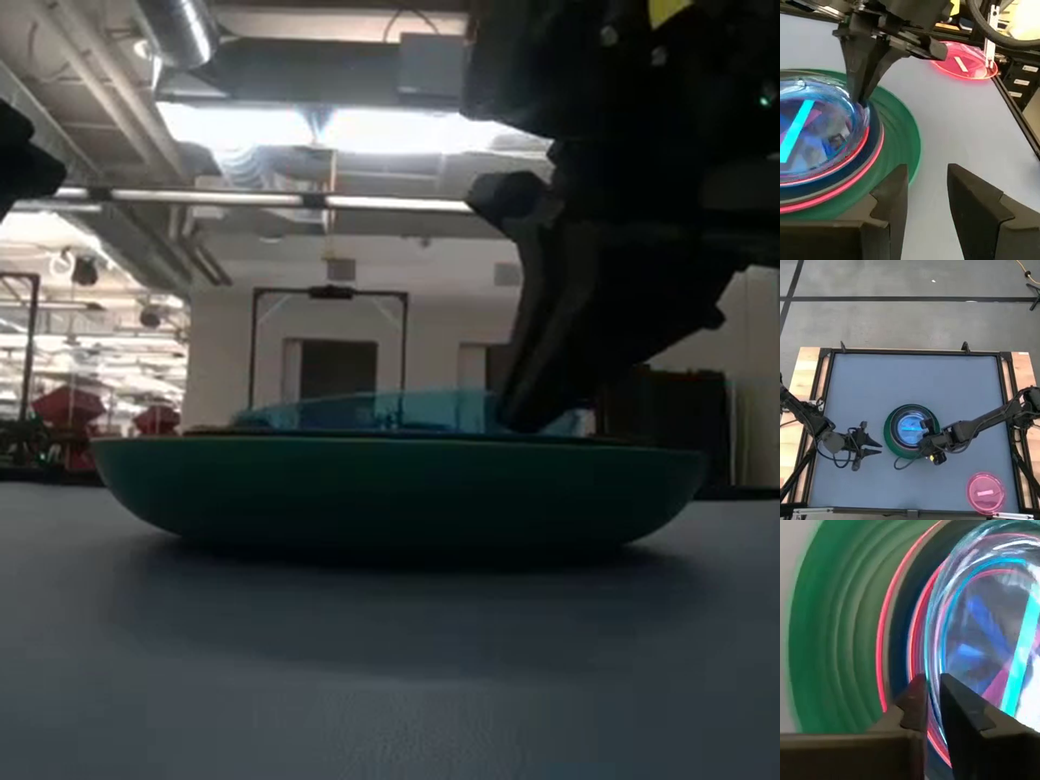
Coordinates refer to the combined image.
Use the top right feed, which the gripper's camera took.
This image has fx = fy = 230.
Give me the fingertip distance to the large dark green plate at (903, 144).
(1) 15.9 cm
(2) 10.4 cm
(1) 15.9 cm
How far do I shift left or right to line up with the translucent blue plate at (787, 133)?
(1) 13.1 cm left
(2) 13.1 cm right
(1) 13.1 cm left
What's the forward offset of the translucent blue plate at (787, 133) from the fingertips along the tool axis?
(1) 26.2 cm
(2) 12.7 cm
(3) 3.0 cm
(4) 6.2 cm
(2) 12.7 cm
